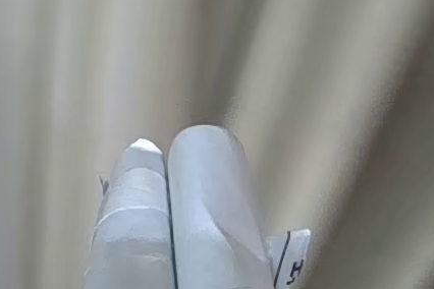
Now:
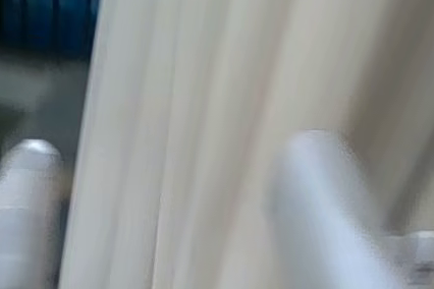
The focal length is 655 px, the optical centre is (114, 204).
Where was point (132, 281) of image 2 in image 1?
out of view
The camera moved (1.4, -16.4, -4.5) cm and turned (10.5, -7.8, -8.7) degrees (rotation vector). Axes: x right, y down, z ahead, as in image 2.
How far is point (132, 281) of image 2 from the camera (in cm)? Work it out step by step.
Match in image 1: out of view, so can't triangulate
Depth by eye: about 52.1 cm
